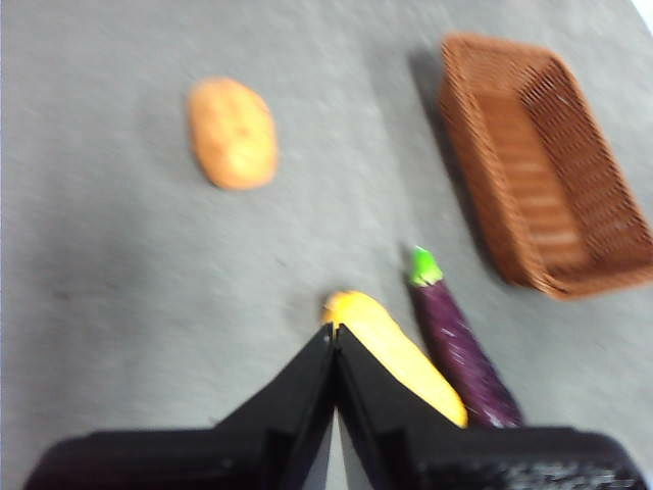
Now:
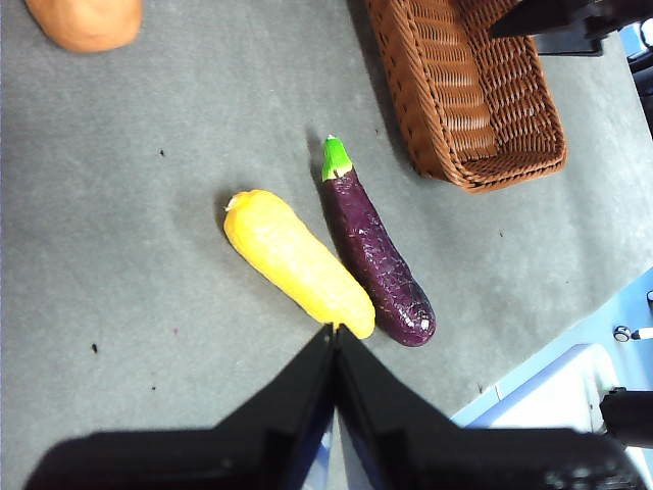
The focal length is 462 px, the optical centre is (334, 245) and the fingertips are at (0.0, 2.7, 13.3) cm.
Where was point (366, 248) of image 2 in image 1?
[455, 350]
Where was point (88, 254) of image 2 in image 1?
[218, 342]
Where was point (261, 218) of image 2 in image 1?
[356, 317]
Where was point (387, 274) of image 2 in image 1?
[476, 375]
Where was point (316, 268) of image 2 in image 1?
[406, 365]
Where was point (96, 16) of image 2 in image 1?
[245, 165]
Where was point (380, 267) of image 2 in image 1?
[468, 369]
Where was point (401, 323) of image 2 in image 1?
[490, 424]
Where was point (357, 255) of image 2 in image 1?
[446, 356]
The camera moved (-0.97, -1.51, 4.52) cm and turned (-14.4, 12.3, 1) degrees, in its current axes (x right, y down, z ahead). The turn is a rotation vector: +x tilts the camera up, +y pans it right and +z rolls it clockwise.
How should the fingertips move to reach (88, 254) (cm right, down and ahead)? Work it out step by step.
Same point in image 1: (218, 342)
Lens distortion: small
With the camera's turn undone = (218, 342) rotated by (14.4, -12.3, -1) degrees = (109, 230)
Shift in y = 230 - 254 = -24 px
Pixels from centre = 230 - 245 = -15 px
Depth = (focal length * move down - pixels from centre * move ahead) / shift = (462 * (-1.51) - (-15) * 4.52) / (-24) = (-697.62 - (-67.8)) / (-24) = -629.82 / (-24) = 26.2 cm
Right of the camera ~ -13.8 cm
Down from the camera ~ 0.5 cm
From the fingertips = (right, down, depth) - fingertips = (-13.8, 0.5, 26.2) - (0.0, 2.7, 13.3) = (-13.8, -2.2, 12.9) cm
Would the fingertips close on that exact spot? no
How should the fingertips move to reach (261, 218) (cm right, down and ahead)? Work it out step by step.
Same point in image 1: (356, 317)
Lens distortion: small
With the camera's turn undone = (356, 317) rotated by (14.4, -12.3, -1) degrees = (256, 200)
Shift in y = 200 - 218 = -18 px
Pixels from centre = 200 - 245 = -45 px
Depth = (focal length * move down - pixels from centre * move ahead) / shift = (462 * (-1.51) - (-45) * 4.52) / (-18) = (-697.62 - (-203.4)) / (-18) = -494.22 / (-18) = 27.5 cm
Right of the camera = (x - centre x) * depth / focal length = (261 - 334) * 27.5 / 462 = -4.3 cm
Down from the camera = (y - centre y) * depth / focal length = (218 - 245) * 27.5 / 462 = -1.6 cm
From the fingertips = (right, down, depth) - fingertips = (-4.3, -1.6, 27.5) - (0.0, 2.7, 13.3) = (-4.3, -4.3, 14.2) cm
Would the fingertips close on that exact spot? no
